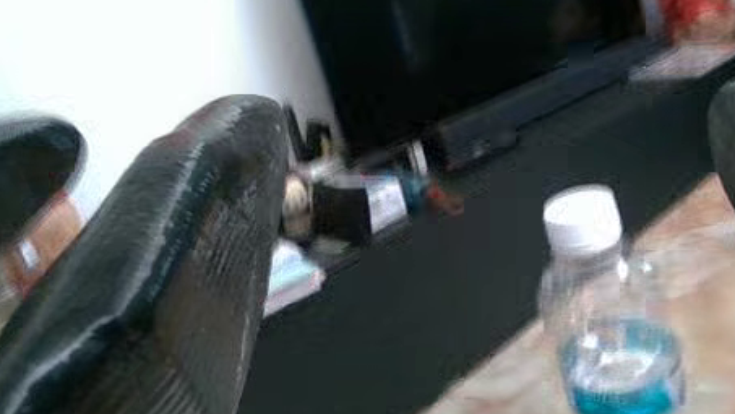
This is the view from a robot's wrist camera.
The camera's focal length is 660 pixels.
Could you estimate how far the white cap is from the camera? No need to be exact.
~25 cm
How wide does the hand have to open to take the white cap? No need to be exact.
~3 cm
